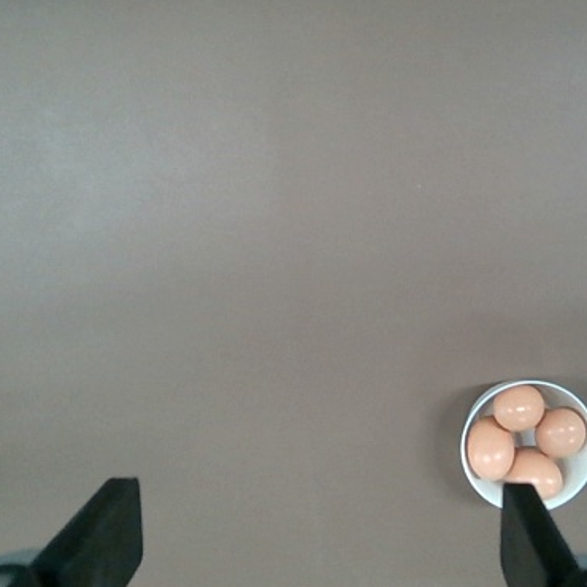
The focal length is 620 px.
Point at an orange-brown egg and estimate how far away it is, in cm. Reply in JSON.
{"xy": [487, 443], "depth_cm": 52.3}
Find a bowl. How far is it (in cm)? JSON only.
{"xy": [576, 468], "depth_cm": 53.4}
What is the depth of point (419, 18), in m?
0.53
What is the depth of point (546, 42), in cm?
53.3
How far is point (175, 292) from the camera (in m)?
0.56
